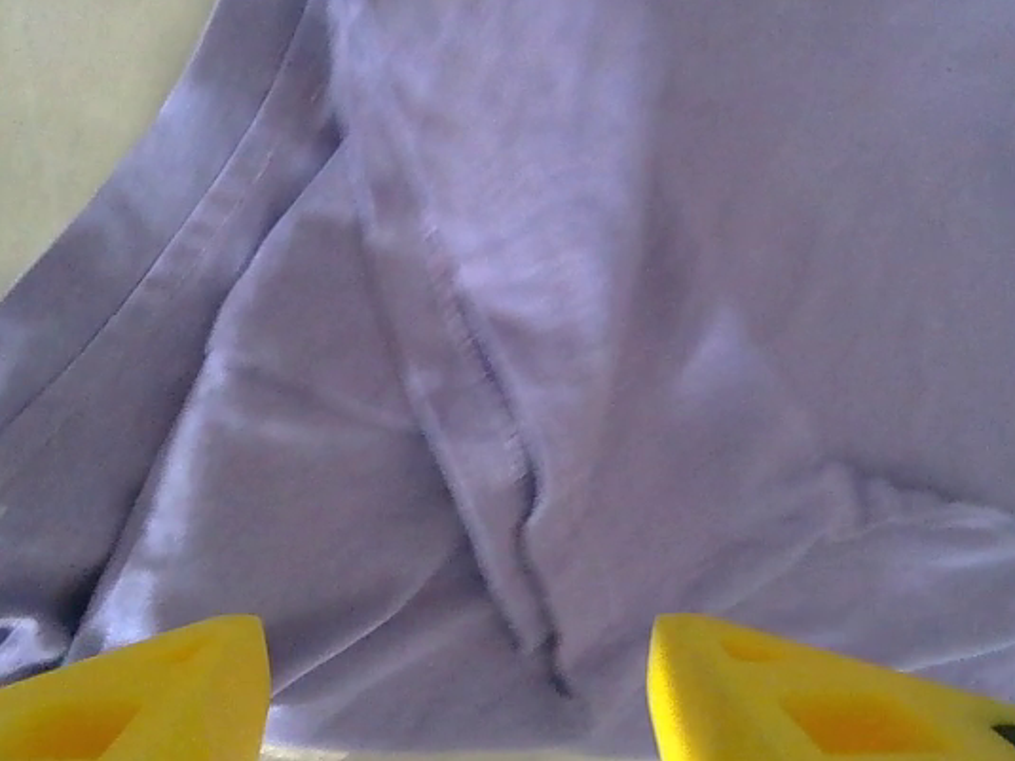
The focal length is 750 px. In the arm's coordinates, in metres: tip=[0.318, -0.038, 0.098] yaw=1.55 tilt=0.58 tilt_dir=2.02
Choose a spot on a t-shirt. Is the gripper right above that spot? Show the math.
T-shirt: at (615, 295)
Going straight down, the gripper lands at: (271, 477)
Offset right in the picture ≈ 0.090 m
Offset up in the picture ≈ 0.034 m
Picture right, in the arm's axes = (cos(yaw), sin(yaw)) = (cos(1.55), sin(1.55)) = (0.021, 1.000)
Picture up, in the arm's axes = (-sin(yaw), cos(yaw)) = (-1.000, 0.021)
Move = offset right * picture right + offset up * picture up = 0.090 * (0.021, 1.000) + 0.034 * (-1.000, 0.021) = (-0.032, 0.091) m
New position = tip + move = (0.318, -0.038) + (-0.032, 0.091) = (0.286, 0.053) m
Distance to move = sqrt((-0.032)^2 + 0.091^2) = 0.096 m
Lined up (within 0.02 m)? 0.096 >= 0.02, so no
